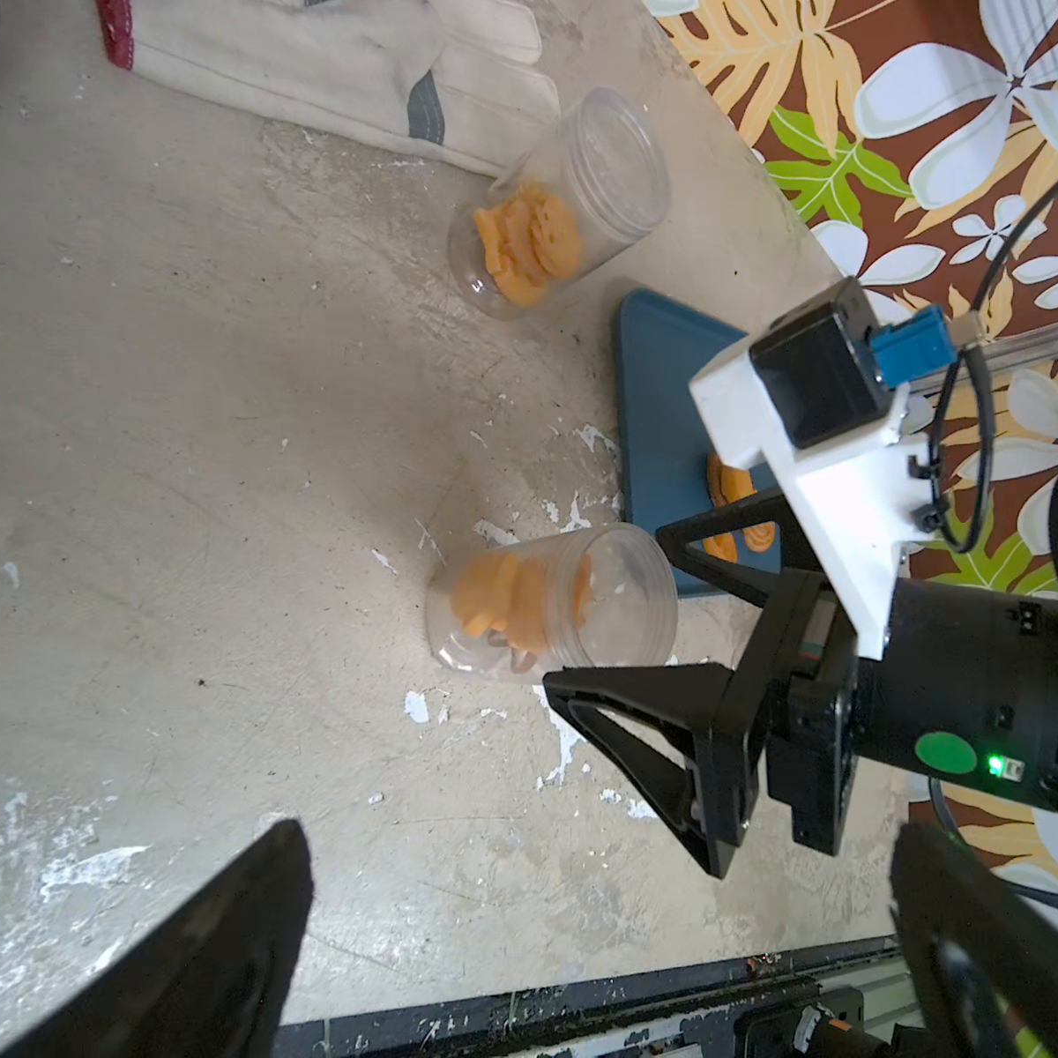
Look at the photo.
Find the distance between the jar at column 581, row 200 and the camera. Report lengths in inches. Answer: About 11 inches.
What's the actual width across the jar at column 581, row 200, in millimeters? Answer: About 64 millimeters.
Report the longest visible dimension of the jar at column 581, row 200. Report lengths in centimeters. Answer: About 13 centimeters.
